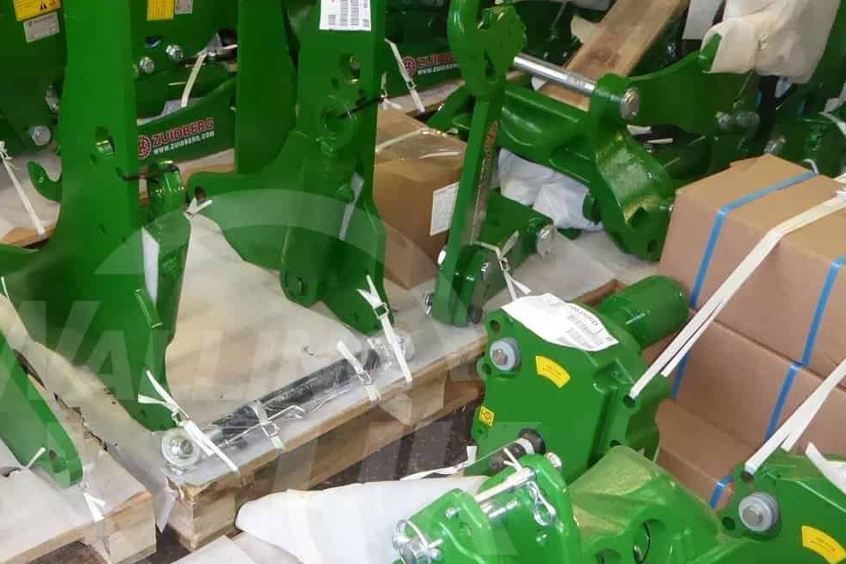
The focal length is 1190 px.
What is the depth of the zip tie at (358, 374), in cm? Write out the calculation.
Edge pixels: (341, 340), (379, 400)
True size ≈ 13.9 cm
Apparent size = sqrt((379 - 341)^2 + (400 - 340)^2) = 71 px
Distance from the camera = focal length * true size / apparent size = 1190 * 13.9 / 71 = 233.0 cm
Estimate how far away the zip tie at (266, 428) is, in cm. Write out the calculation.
Edge pixels: (254, 401), (283, 451)
True size ≈ 10.7 cm
Apparent size = sqrt((283 - 254)^2 + (451 - 401)^2) = 58 px
Distance from the camera = focal length * true size / apparent size = 1190 * 10.7 / 58 = 219.5 cm
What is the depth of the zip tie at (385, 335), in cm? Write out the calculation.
Edge pixels: (366, 282), (412, 375)
True size ≈ 20.8 cm
Apparent size = sqrt((412 - 366)^2 + (375 - 282)^2) = 104 px
Distance from the camera = focal length * true size / apparent size = 1190 * 20.8 / 104 = 238.0 cm
